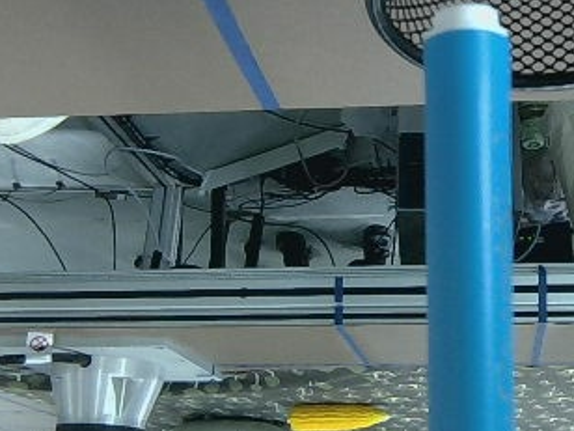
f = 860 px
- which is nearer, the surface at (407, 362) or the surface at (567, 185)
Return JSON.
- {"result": "surface at (407, 362)"}
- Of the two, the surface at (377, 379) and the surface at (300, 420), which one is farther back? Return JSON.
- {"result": "surface at (300, 420)"}
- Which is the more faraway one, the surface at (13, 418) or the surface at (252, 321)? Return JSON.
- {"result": "surface at (13, 418)"}
